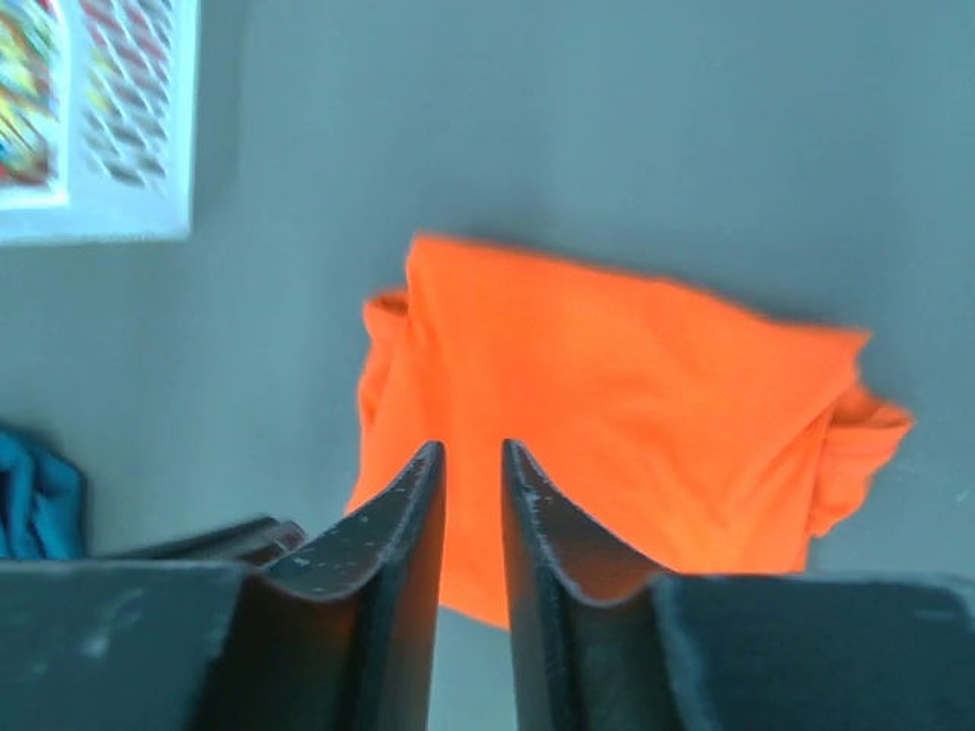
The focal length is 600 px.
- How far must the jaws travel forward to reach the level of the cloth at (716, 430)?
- Around 7 cm.
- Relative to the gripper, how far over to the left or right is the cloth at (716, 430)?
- 11 cm right.
